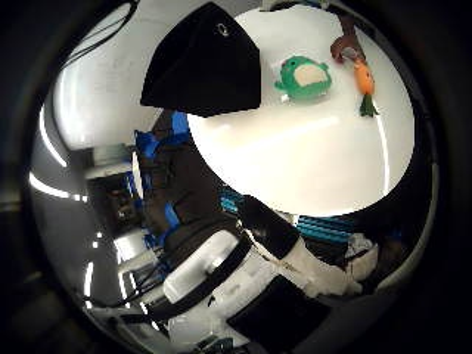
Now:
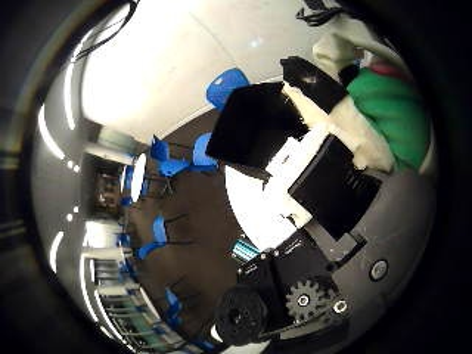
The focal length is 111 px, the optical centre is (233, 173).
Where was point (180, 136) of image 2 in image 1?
[163, 122]
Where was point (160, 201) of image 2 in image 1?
[167, 190]
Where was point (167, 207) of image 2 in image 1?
[173, 192]
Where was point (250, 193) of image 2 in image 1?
[213, 133]
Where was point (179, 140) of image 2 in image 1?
[162, 126]
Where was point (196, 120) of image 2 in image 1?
hidden
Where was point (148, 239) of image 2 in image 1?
[169, 229]
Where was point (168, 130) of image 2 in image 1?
[151, 121]
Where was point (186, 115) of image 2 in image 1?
hidden
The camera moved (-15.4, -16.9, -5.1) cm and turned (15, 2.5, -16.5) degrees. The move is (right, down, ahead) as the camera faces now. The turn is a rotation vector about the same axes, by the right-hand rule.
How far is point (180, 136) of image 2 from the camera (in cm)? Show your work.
Same point in image 1: (163, 122)
Lens distortion: too large to triangulate
Depth ≈ 288.0 cm
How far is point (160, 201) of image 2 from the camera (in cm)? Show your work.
Same point in image 1: (167, 190)
Lens distortion: too large to triangulate
Depth ≈ 265.4 cm
